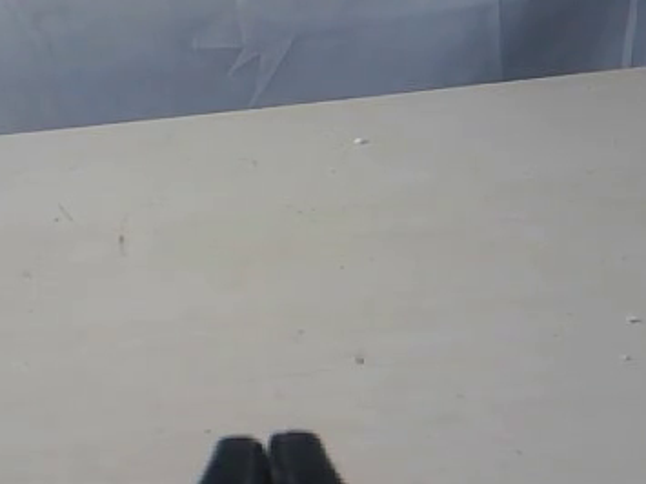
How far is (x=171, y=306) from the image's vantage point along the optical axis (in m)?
0.47

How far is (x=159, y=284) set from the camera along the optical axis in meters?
0.49

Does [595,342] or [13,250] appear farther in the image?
[13,250]

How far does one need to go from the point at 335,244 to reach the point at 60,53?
1.253 feet

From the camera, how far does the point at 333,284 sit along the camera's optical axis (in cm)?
47.9

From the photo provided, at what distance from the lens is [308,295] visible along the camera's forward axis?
1.550ft

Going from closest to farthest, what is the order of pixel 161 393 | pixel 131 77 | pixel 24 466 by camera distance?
pixel 24 466 → pixel 161 393 → pixel 131 77

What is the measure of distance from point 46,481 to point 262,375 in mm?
108

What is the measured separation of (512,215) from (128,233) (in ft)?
0.75

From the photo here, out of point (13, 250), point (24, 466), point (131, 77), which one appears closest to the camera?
point (24, 466)

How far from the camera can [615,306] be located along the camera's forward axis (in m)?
0.45

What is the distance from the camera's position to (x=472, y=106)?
0.66 metres

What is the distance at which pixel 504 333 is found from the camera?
0.43 m

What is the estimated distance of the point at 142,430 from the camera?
15.43 inches

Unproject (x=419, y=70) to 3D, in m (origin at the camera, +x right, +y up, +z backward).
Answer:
(0.084, 0.151, -0.801)

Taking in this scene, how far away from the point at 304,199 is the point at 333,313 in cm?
12.5

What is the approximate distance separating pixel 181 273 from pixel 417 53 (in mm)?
381

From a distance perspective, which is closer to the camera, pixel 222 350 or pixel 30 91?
pixel 222 350

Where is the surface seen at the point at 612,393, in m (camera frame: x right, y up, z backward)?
(0.124, -0.065, -0.395)

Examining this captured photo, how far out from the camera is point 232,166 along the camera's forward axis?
24.06 inches

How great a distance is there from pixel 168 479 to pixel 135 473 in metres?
0.01

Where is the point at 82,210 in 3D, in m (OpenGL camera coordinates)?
(-0.155, 0.021, -0.571)
